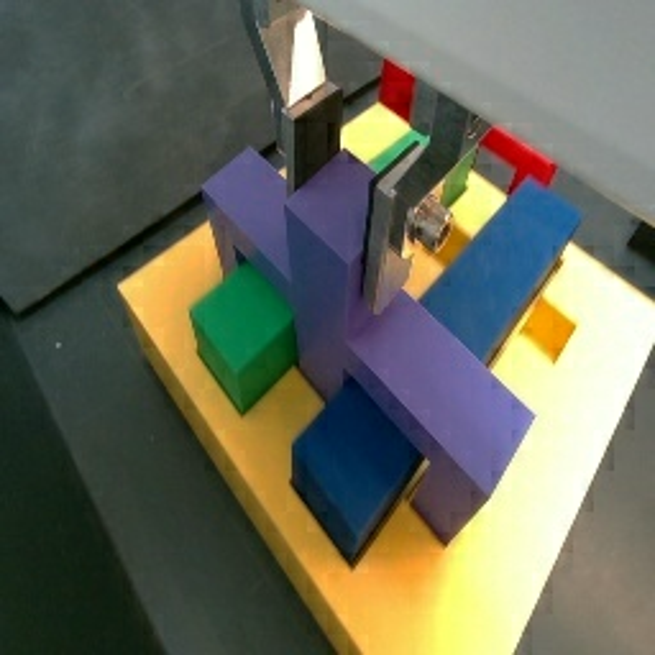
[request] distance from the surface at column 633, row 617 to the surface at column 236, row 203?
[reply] That's roughly 25.7cm.
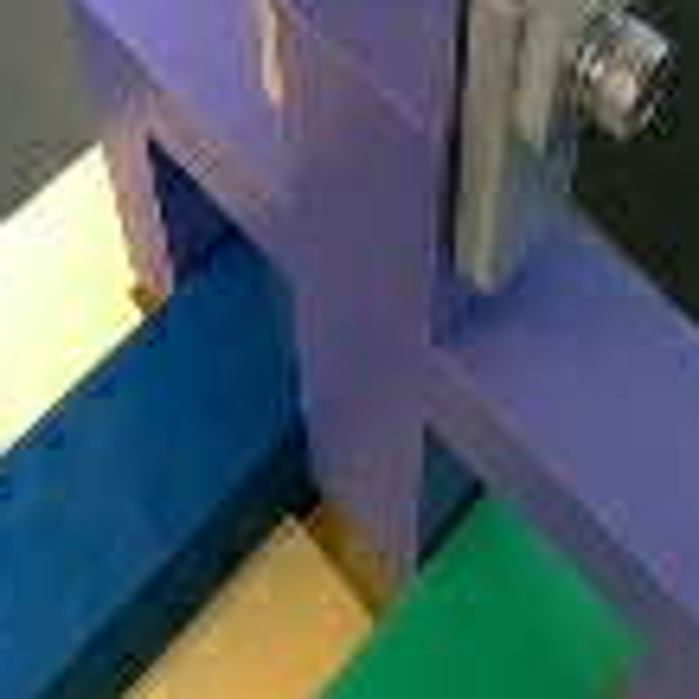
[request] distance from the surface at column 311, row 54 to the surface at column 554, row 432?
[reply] That's roughly 5.4cm.
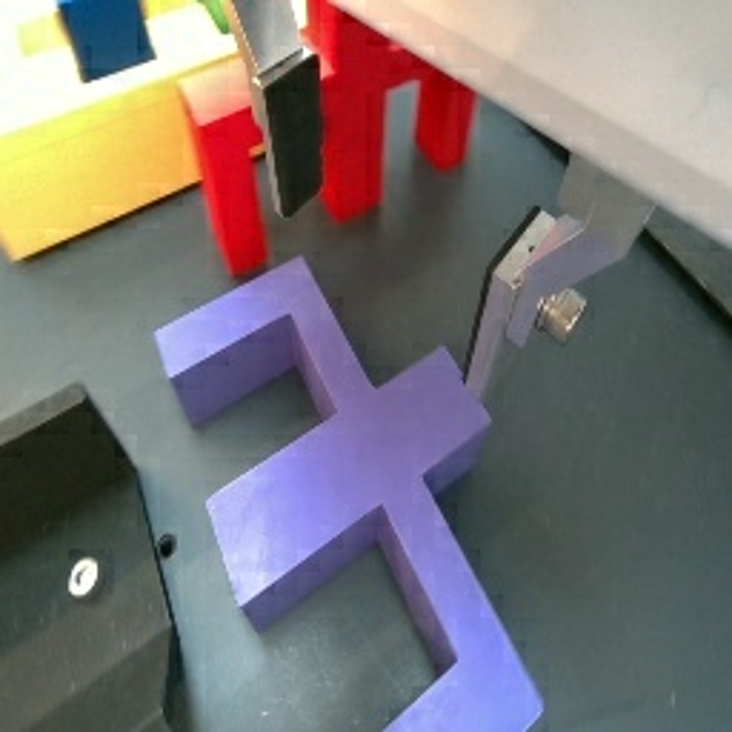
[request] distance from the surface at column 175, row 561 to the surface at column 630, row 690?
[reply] That's roughly 16.9cm.
